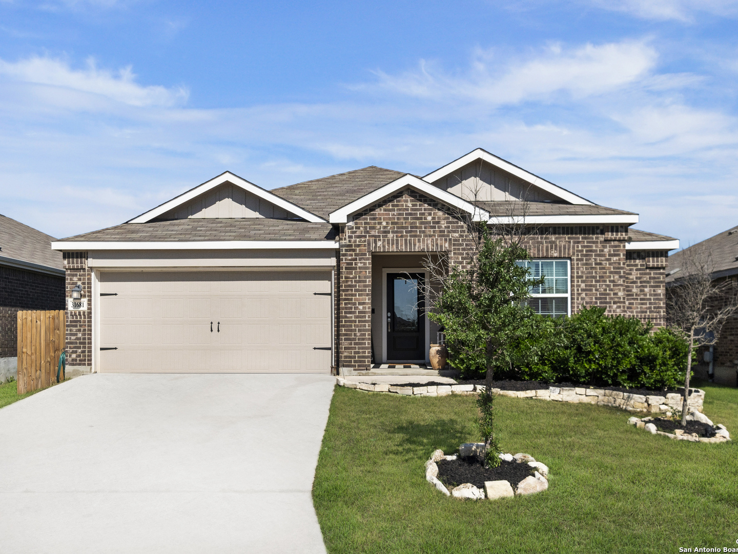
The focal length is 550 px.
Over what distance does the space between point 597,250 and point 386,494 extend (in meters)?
8.60

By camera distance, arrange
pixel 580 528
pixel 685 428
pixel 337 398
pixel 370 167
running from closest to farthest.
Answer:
1. pixel 580 528
2. pixel 685 428
3. pixel 337 398
4. pixel 370 167

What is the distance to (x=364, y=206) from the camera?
38.5ft

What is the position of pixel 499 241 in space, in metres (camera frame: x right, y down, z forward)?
(1.47, -0.39, 6.12)

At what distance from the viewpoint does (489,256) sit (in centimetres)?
604

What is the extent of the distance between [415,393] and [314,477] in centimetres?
442

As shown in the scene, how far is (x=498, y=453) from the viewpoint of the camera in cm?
610

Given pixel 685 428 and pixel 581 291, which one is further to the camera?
pixel 581 291

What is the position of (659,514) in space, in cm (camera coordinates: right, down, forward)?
(265, 216, 494)

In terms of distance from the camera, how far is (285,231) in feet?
41.6

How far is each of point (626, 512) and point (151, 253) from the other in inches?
413

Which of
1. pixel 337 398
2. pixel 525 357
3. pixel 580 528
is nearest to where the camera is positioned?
pixel 580 528

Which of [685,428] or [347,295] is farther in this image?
[347,295]

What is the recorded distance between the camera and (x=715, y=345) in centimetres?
1497

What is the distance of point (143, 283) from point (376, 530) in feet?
30.8

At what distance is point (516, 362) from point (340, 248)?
632 cm

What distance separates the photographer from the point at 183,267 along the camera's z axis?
1215cm

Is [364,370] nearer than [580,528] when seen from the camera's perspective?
No

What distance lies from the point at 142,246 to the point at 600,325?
9.64m

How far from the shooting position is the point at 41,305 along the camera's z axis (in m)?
15.7

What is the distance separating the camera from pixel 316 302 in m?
12.1

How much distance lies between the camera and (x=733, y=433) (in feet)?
26.2

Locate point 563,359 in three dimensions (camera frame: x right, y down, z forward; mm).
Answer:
(3733, 1588, 10423)
